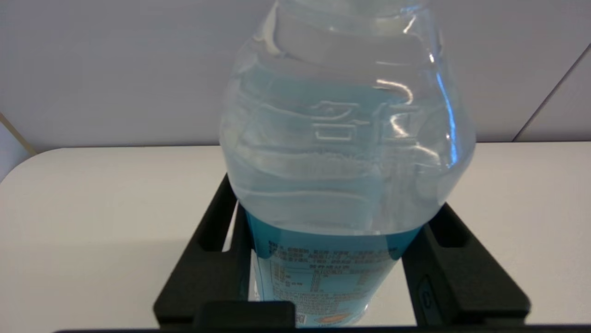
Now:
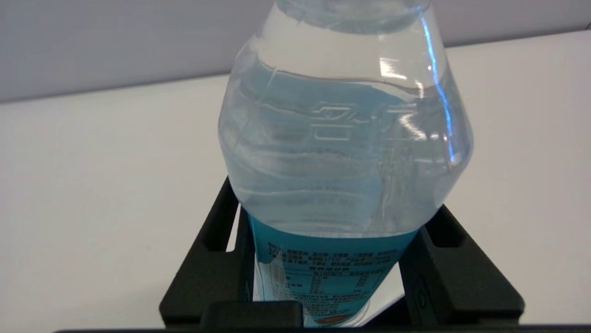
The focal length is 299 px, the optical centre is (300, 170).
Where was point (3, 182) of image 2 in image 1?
[148, 284]
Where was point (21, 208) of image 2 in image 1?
out of view
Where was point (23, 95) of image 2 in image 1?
[160, 137]
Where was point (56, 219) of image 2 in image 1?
out of view
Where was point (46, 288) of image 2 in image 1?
out of view
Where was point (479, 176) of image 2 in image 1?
out of view
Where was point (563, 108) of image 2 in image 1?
out of view
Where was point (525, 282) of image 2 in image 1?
out of view
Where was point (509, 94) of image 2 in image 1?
out of view
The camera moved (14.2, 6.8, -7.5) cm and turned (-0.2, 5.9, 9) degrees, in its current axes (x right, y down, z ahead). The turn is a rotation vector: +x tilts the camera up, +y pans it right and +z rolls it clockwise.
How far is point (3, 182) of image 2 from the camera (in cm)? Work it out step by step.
Same point in image 1: (148, 284)
Lens distortion: small
With the camera's turn undone = (148, 284) rotated by (0.2, -5.9, -9) degrees = (129, 315)
Disparity in y = 315 − 182 = 133 px
Pixels from centre = 315 − 170 = 145 px
Depth = (focal length × move down − pixels from centre × move ahead) / disparity = (299 × 6.8 − 145 × (-7.5)) / 133 = (2033.2 − (-1087.5)) / 133 = 3120.7 / 133 = 23.5 cm
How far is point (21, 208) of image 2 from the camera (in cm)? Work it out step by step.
Same point in image 1: out of view, so can't triangulate
Depth by eye ≈ 21.7 cm
